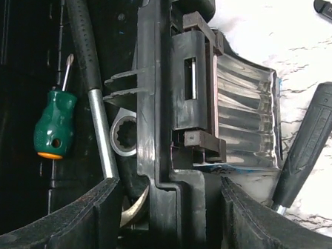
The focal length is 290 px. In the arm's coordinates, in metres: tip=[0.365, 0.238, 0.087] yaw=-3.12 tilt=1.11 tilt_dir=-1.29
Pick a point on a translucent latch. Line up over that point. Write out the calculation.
Translucent latch: at (241, 111)
Going straight down, the gripper lands at: (215, 188)
Error right in the picture ≈ 0.034 m
Error up in the picture ≈ 0.039 m
Picture right, in the arm's axes = (cos(yaw), sin(yaw)) = (cos(-3.12), sin(-3.12)) = (-1.000, -0.022)
Picture up, in the arm's axes = (-sin(yaw), cos(yaw)) = (0.022, -1.000)
Move = error right × picture right + error up × picture up = 0.034 × (-1.000, -0.022) + 0.039 × (0.022, -1.000) = (-0.033, -0.040) m
Target = tip + move = (0.365, 0.238) + (-0.033, -0.040) = (0.332, 0.198) m
Distance to move = √((-0.033)² + (-0.040)²) = 0.052 m
Lined up before moving (within 0.02 m)? 0.052 ≥ 0.02, so no
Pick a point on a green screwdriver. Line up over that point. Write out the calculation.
Green screwdriver: at (54, 122)
Going straight down, the gripper lands at: (215, 188)
Error right in the picture ≈ -0.135 m
Error up in the picture ≈ 0.060 m
Picture right, in the arm's axes = (cos(yaw), sin(yaw)) = (cos(-3.12), sin(-3.12)) = (-1.000, -0.022)
Picture up, in the arm's axes = (-sin(yaw), cos(yaw)) = (0.022, -1.000)
Move = error right × picture right + error up × picture up = -0.135 × (-1.000, -0.022) + 0.060 × (0.022, -1.000) = (0.136, -0.057) m
Target = tip + move = (0.365, 0.238) + (0.136, -0.057) = (0.501, 0.181) m
Distance to move = √(0.136² + (-0.057)²) = 0.147 m
Lined up before moving (within 0.02 m)? 0.147 ≥ 0.02, so no
